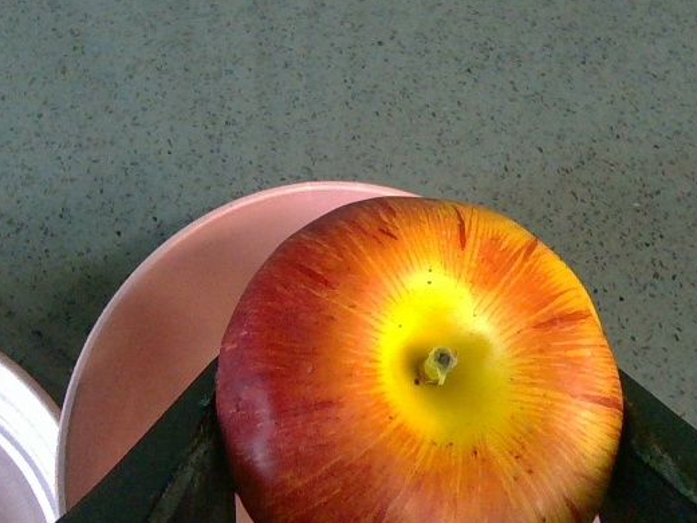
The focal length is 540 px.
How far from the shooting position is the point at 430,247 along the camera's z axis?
8.4 cm

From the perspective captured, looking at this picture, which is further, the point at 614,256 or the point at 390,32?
the point at 390,32

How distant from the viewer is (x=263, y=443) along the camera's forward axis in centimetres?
7.3

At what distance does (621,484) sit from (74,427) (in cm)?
11.0

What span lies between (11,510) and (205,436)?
12.0 centimetres

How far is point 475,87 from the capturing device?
0.261 meters

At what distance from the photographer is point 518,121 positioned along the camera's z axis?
25.4 centimetres

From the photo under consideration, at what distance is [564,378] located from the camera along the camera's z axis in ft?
0.253

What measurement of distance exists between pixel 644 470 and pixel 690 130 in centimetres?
24.9

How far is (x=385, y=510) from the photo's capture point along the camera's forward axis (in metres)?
0.068

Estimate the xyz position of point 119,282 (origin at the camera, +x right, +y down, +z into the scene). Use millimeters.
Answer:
(-84, 8, 197)

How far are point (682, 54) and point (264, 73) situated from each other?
0.231m

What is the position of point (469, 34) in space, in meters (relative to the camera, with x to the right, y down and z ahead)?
(0.064, -0.120, 0.279)

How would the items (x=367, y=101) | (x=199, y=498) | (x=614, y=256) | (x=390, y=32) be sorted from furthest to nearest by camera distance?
(x=390, y=32)
(x=367, y=101)
(x=614, y=256)
(x=199, y=498)

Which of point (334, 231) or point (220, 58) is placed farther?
point (220, 58)

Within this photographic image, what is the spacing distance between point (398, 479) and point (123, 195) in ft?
0.596

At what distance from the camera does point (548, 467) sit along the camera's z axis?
2.85 inches

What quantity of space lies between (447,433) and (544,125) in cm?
21.7

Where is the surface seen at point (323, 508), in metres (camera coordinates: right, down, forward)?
(-0.003, 0.032, 0.069)

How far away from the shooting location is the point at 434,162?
237 millimetres

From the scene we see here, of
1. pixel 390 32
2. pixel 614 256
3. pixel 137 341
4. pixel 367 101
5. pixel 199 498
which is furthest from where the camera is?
pixel 390 32

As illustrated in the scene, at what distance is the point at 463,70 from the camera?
266mm

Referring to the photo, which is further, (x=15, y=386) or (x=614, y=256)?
(x=614, y=256)
